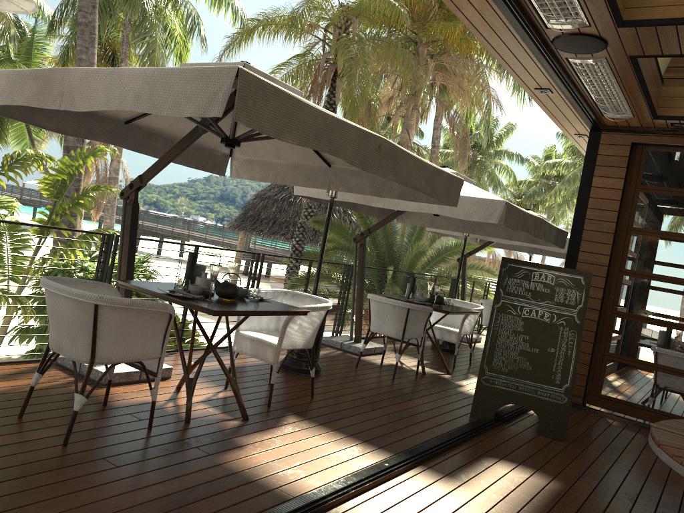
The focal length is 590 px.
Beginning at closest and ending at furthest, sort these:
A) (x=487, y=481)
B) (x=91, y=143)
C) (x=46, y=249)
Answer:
(x=487, y=481) → (x=91, y=143) → (x=46, y=249)

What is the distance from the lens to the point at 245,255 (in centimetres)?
3833

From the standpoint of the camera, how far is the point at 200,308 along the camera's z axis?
3435 millimetres

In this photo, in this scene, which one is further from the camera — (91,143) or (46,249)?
(46,249)

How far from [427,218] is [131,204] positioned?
4643 mm

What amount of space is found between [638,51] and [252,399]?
3737mm

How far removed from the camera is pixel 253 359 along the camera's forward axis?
564 centimetres

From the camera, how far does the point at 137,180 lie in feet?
14.6

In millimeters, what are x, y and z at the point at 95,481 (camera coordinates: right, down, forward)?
(-1106, 1064, 2661)

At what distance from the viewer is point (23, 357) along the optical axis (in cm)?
1052

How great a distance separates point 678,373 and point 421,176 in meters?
3.97

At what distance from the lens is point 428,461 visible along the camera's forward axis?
3.74 meters

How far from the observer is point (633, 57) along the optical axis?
4.32 metres

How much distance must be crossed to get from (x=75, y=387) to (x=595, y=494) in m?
3.13

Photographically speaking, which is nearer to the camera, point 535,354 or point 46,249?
point 535,354

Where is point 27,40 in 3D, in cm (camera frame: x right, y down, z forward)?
(-1641, -1069, 3091)

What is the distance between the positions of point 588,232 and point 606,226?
0.18m

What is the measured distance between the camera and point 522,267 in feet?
17.3

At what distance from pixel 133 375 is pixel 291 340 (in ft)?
3.73

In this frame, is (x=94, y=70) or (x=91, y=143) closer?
(x=94, y=70)

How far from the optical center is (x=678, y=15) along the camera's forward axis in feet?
12.0

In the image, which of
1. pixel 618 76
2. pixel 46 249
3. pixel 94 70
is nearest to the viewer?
pixel 94 70

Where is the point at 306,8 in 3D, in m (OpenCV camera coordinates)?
(-0.69, -4.64, 11.60)
